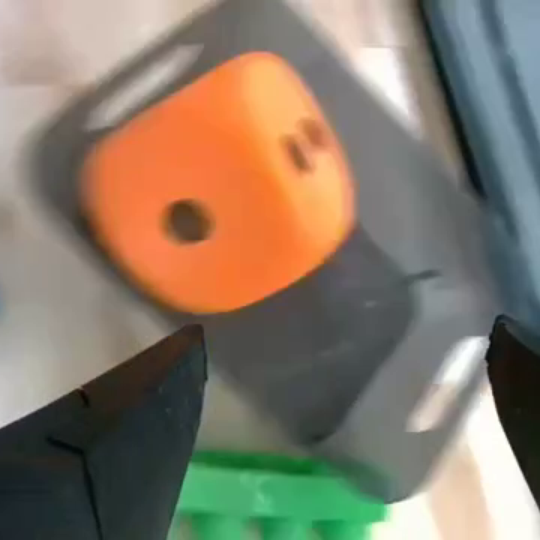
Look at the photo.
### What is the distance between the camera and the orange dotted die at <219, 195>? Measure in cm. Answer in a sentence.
The orange dotted die at <219, 195> sits 16.9 centimetres from the camera.

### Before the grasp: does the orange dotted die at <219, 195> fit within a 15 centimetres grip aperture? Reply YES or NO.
YES.

